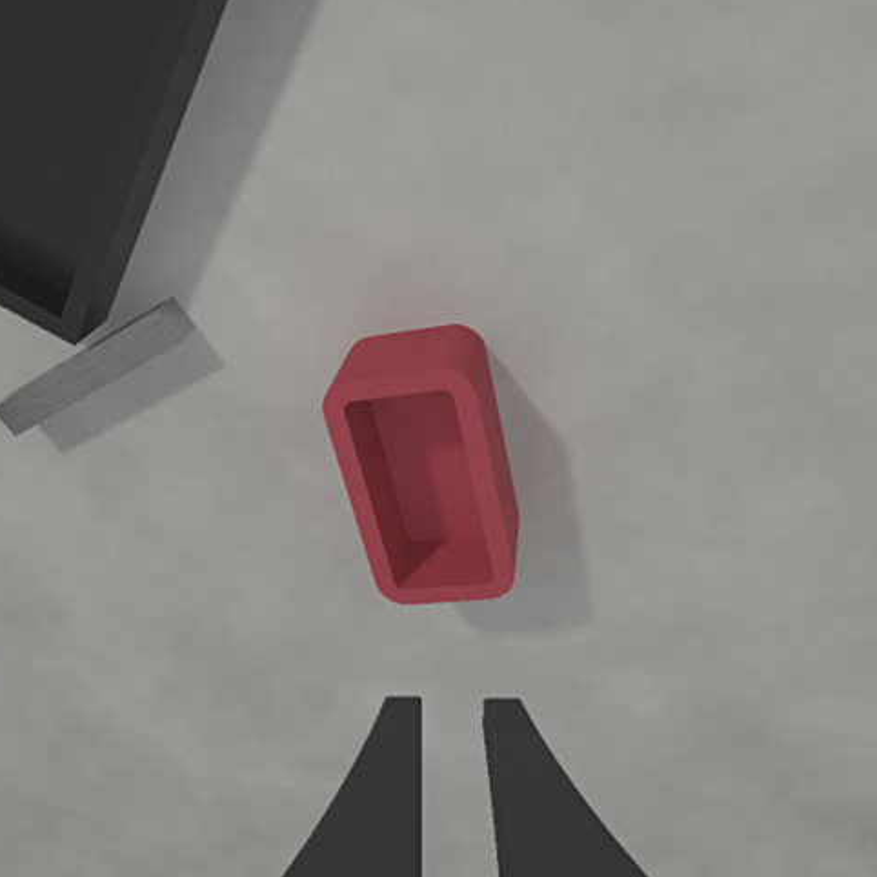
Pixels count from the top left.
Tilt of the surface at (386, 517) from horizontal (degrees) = 90
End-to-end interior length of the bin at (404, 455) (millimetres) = 77
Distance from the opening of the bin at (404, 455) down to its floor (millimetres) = 29
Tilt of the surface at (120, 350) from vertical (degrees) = 90
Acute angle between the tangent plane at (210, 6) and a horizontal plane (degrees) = 90
